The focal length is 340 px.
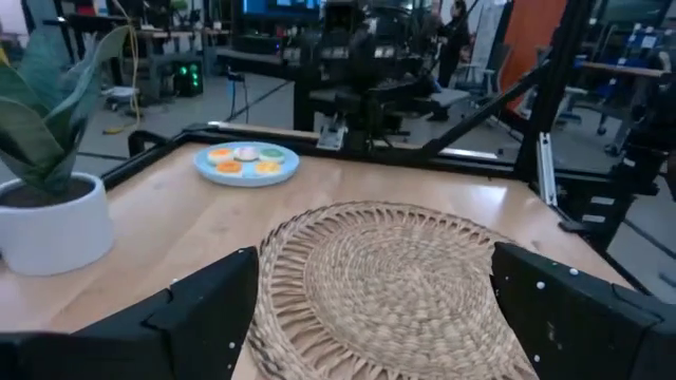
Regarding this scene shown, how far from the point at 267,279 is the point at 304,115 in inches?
32.05

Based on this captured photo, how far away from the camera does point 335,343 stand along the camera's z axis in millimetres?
297

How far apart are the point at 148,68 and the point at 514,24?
13.097 feet

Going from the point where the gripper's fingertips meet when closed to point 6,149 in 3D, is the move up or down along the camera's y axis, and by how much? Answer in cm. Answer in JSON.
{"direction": "up", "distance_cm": 5.8}

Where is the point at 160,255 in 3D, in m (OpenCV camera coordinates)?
(-0.205, 0.070, 0.386)

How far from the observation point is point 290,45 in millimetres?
539

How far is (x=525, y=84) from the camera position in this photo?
63.2 cm

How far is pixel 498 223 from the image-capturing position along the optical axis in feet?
1.759

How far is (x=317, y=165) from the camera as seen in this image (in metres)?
0.686

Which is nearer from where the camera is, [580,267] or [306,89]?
[580,267]

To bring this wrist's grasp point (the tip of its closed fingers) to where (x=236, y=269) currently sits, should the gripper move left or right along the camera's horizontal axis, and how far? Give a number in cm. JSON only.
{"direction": "left", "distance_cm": 3.7}

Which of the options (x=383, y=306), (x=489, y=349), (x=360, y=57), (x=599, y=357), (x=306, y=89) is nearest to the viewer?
(x=599, y=357)

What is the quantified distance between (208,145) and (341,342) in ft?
1.860

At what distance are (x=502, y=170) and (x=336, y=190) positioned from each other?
0.374 metres

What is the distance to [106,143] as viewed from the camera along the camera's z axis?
8.509 feet

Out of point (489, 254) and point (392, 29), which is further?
point (392, 29)

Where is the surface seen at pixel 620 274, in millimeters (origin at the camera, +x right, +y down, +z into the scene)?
(363, 105, 439)

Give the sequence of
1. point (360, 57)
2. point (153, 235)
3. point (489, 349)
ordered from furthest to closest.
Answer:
point (360, 57), point (153, 235), point (489, 349)

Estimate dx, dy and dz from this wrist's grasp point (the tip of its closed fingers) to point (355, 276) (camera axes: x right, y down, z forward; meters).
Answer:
(0.006, 0.072, 0.272)

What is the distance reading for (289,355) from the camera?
280 mm

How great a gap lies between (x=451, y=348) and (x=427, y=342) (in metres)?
0.022

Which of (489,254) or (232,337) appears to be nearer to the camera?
(232,337)

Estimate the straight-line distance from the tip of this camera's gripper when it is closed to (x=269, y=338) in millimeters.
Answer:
224

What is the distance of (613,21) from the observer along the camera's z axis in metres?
4.106

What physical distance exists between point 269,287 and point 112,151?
2664 millimetres

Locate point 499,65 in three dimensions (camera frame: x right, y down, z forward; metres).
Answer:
(1.924, -1.561, 4.136)

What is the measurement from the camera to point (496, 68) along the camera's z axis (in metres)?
4.163
